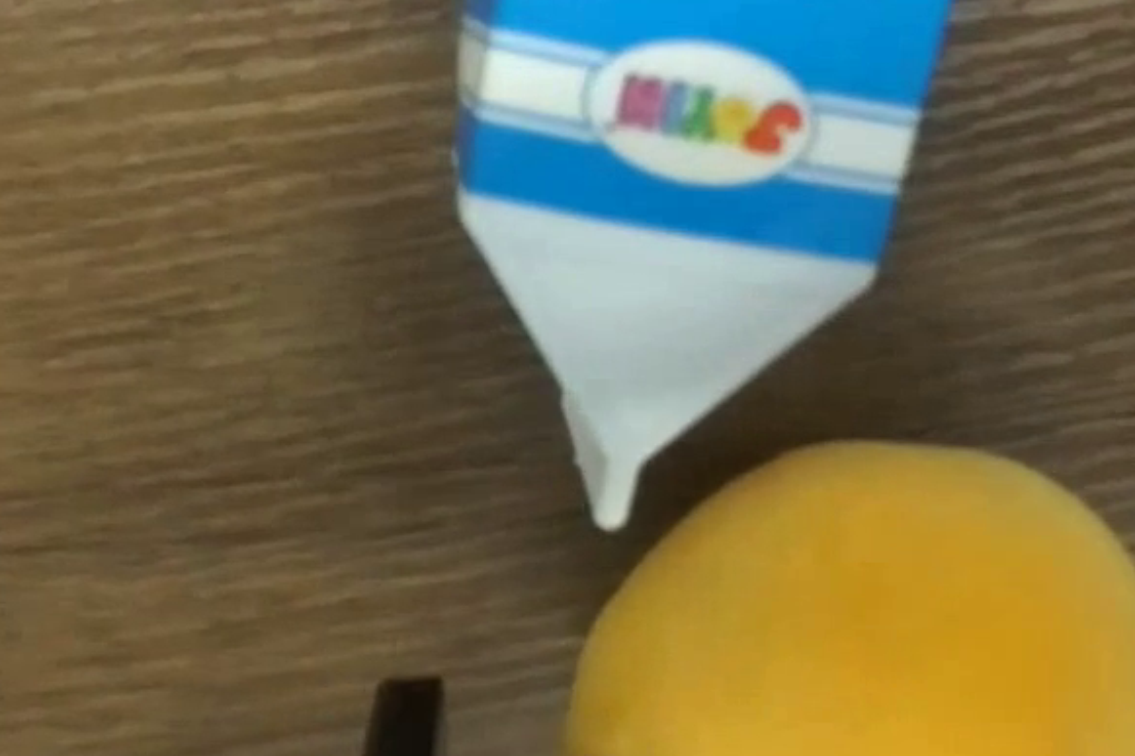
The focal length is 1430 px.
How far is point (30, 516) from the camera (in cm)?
17.9
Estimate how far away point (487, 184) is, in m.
0.128
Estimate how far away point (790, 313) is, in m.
0.133
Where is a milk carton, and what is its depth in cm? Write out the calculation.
Location: (704, 12)
Edges: (460, 203), (893, 203)
Apparent size = 893 - 460 = 433 px
Physical size ≈ 3.9 cm
Distance from the camera = focal length · physical size / apparent size = 1430 · 3.9 / 433 = 12.9 cm
